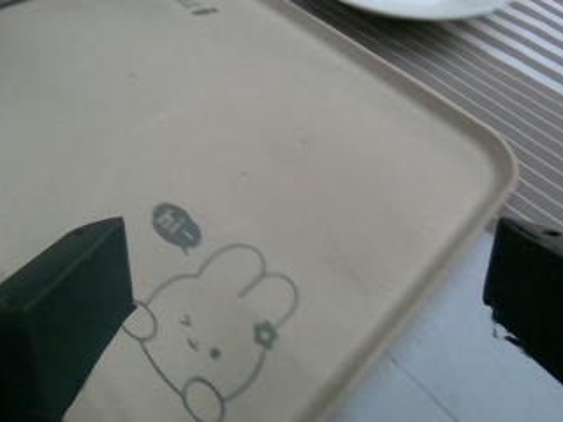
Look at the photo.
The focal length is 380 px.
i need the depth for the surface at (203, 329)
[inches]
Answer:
6.9
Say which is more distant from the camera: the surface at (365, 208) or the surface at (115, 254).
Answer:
surface at (365, 208)
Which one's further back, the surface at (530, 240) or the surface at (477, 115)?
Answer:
surface at (477, 115)
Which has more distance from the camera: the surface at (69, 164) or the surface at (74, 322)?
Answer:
surface at (69, 164)
